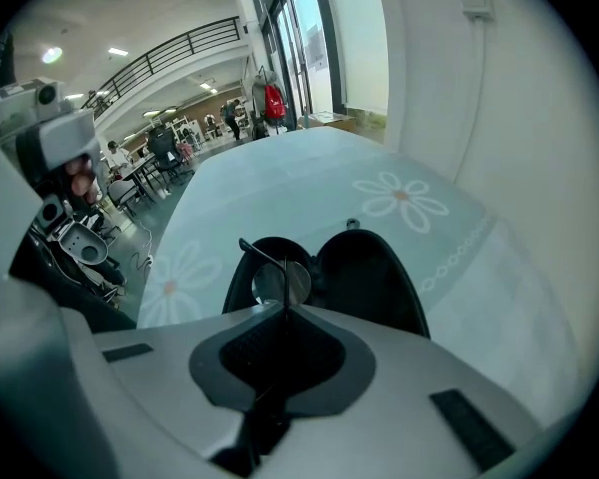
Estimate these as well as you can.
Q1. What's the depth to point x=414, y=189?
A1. From the lens, point x=414, y=189 is about 21.7 cm away.

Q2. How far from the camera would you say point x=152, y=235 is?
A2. The scene depth at point x=152, y=235 is 151.1 cm.

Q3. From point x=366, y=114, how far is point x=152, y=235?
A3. The estimated distance from point x=152, y=235 to point x=366, y=114 is 288.0 cm.

